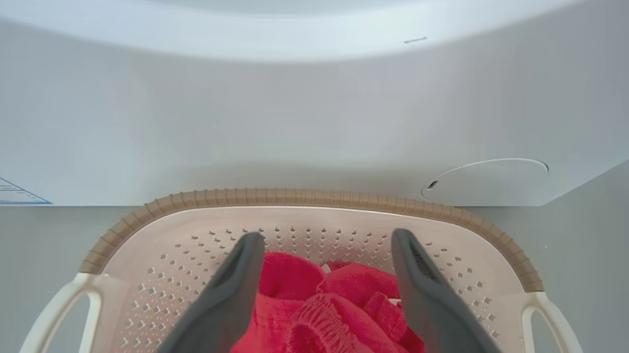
(1) Could you tell me how far apart point (x=26, y=234) and point (x=266, y=224) really are? Tell me briefly.
Solution: Straight line: 12.5 in.
(2) Estimate the real-world distance between point (x=339, y=222) and point (x=502, y=322). Tell me briefly.
Solution: About 5.6 in.
(3) Compute the depth of point (x=502, y=322) in camera coordinates. Answer in a sentence.
Solution: I'd say 8.0 in.
(4) Relative to point (x=266, y=224), how far back does point (x=30, y=295) sit? Answer in a sentence.
Solution: That's about 3.3 in.
(5) Judging by depth only, is point (x=202, y=226) nearer to the viewer than point (x=26, y=234)?
Solution: Yes.
